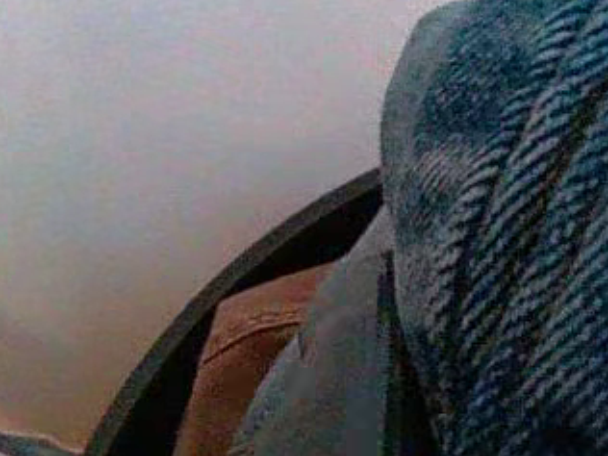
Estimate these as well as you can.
Q1. farther from camera: the spot at pixel (258,70) than the spot at pixel (557,76)? Yes or no?
A1. Yes

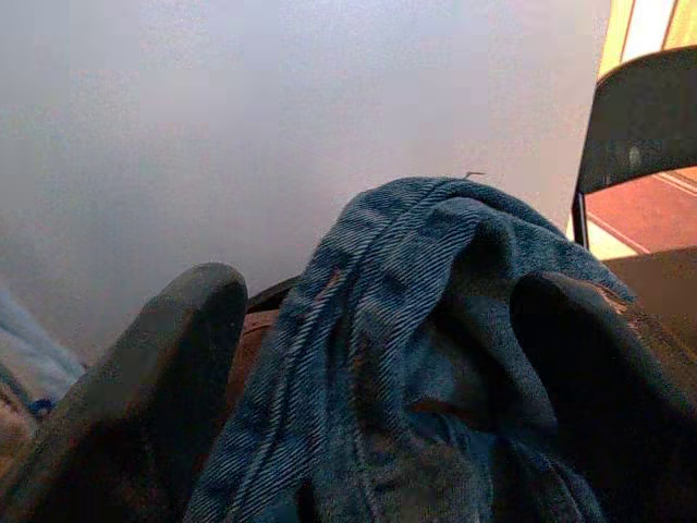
Q2. farther from camera: the spot at pixel (73,218) than the spot at pixel (630,376)? Yes or no?
A2. Yes

